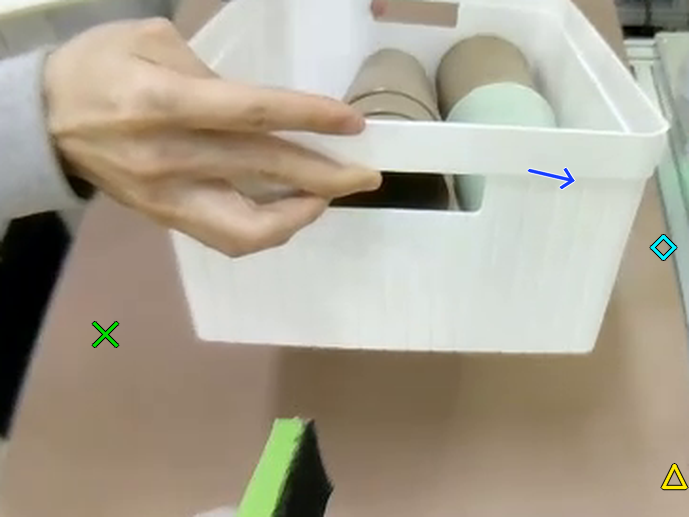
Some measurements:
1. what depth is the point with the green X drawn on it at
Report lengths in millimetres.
Roughly 632 millimeters.
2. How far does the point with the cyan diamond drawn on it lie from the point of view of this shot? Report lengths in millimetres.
Roughly 574 millimeters.
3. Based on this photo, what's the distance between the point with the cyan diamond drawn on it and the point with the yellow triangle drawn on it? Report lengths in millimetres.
Roughly 216 millimeters.
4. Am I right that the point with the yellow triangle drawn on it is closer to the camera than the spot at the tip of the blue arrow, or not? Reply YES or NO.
NO.
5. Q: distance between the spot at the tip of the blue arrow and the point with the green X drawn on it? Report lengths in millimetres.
Roughly 474 millimeters.
